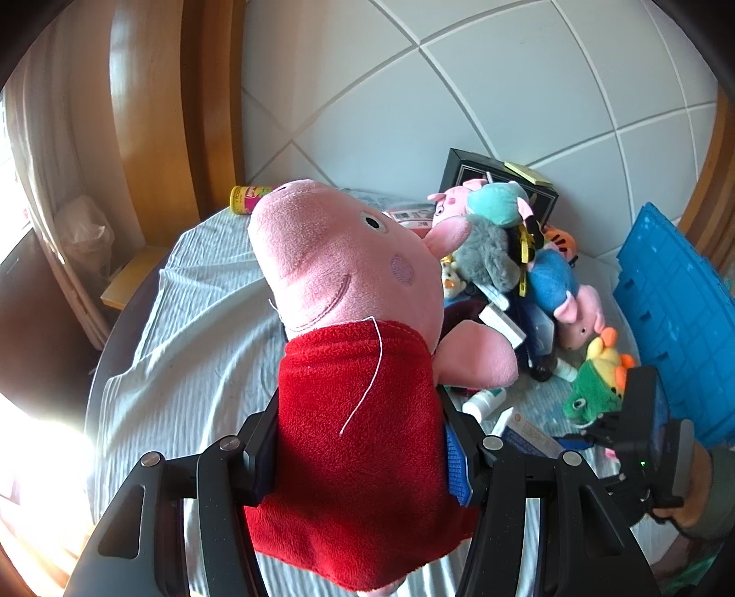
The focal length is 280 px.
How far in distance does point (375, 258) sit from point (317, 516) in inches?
3.91

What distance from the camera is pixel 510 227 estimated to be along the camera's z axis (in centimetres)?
42.4

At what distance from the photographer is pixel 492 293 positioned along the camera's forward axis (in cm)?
41.8

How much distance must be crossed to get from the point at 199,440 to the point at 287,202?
1.040 feet

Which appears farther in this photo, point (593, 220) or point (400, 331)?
point (593, 220)

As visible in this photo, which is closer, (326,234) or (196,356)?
(326,234)

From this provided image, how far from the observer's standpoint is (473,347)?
4.88 inches

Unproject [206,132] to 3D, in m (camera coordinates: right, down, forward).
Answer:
(-0.412, -0.479, 0.548)

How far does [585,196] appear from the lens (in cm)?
61.5

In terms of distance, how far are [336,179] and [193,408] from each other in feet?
2.267

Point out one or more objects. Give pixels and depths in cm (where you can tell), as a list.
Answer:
- blue crate [679, 312]
- black box [497, 175]: 54.3 cm
- red dress [358, 406]: 8.8 cm

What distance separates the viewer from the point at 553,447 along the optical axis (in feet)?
0.747

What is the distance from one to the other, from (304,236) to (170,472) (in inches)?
3.87

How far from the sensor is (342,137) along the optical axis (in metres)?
0.652

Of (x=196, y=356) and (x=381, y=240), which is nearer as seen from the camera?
(x=381, y=240)

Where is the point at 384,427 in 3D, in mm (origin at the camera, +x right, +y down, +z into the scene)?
(7, 37, 87)

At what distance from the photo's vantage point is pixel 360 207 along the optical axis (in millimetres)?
128

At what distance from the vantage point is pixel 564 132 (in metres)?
0.502
